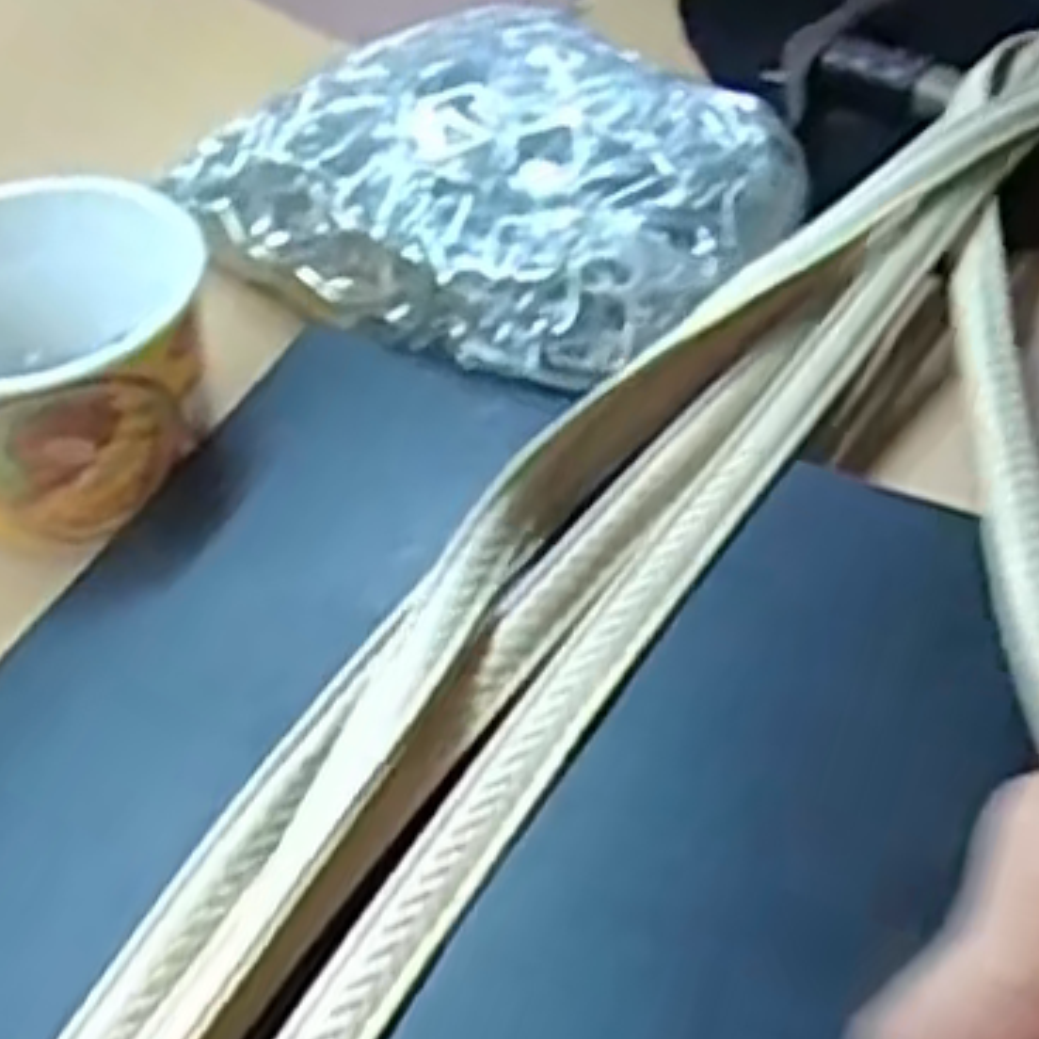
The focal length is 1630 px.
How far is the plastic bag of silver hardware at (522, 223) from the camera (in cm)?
57.2
